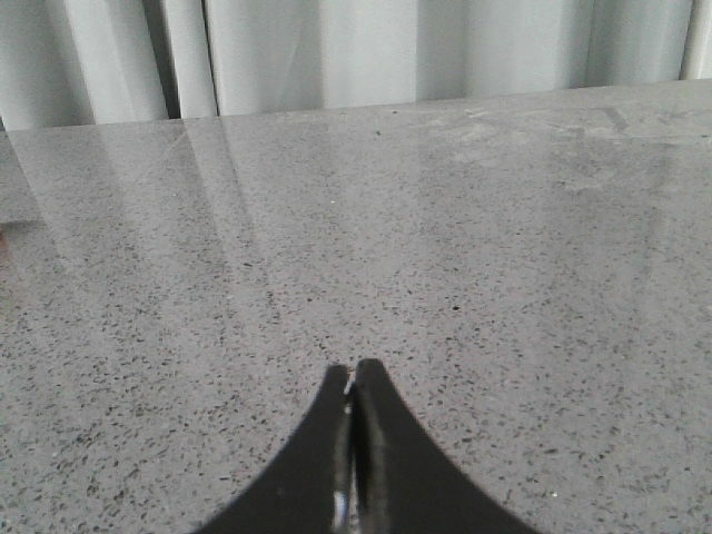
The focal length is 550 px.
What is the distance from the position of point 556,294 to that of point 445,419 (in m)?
0.10

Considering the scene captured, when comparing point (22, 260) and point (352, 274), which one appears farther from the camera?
point (22, 260)

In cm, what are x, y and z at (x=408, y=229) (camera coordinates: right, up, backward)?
(3.6, 1.5, -34.6)

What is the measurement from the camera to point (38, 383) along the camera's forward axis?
0.791ft

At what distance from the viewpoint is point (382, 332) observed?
254mm

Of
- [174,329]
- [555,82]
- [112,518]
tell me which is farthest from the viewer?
[555,82]

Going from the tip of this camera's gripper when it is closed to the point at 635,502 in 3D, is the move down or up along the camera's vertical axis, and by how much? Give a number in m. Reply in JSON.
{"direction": "down", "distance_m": 0.044}

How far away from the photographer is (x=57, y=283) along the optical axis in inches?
12.59

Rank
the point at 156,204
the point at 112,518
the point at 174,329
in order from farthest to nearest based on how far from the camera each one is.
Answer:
the point at 156,204 → the point at 174,329 → the point at 112,518

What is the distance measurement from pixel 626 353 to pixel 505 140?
0.954 ft

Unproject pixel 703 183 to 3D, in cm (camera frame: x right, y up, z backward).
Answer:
(23.6, 4.8, -37.2)

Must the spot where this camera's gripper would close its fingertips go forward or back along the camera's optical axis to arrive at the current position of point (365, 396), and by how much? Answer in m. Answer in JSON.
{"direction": "back", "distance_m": 0.019}

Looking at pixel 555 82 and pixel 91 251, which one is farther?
pixel 555 82

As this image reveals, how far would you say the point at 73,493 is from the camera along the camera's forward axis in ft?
0.62

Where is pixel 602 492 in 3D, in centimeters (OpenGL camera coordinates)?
(7.9, -7.5, -17.4)

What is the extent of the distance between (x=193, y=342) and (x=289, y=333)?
4.6 cm

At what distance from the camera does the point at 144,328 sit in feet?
0.89

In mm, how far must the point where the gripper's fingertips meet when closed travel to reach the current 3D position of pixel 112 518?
115

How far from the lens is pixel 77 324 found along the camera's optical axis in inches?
11.02

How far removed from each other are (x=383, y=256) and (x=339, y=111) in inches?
13.45

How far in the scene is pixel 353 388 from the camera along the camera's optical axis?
0.10 metres

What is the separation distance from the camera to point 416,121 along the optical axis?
1.831 ft

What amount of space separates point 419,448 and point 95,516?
5.81 inches

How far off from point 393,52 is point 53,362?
0.48 m

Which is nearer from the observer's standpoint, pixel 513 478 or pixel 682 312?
pixel 513 478

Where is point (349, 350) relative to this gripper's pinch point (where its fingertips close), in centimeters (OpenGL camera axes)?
(-0.4, -1.1, -12.7)

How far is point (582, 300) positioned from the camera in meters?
0.26
